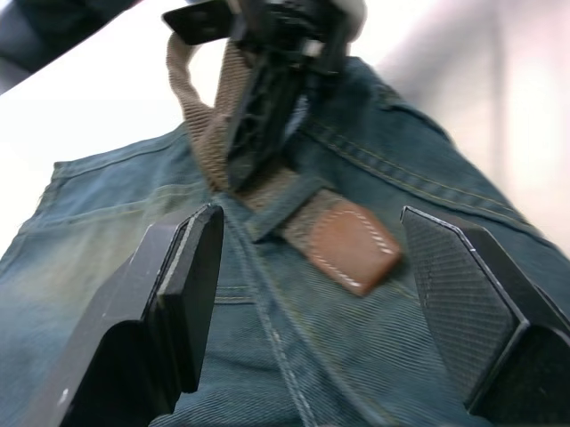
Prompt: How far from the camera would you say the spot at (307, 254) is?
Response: 18 cm

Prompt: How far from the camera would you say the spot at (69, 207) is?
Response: 32 cm

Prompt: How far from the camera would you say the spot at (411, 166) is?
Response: 19 cm

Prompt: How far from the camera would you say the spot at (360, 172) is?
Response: 21 cm

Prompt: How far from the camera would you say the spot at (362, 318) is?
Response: 15 cm

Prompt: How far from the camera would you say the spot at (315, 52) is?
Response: 20 cm

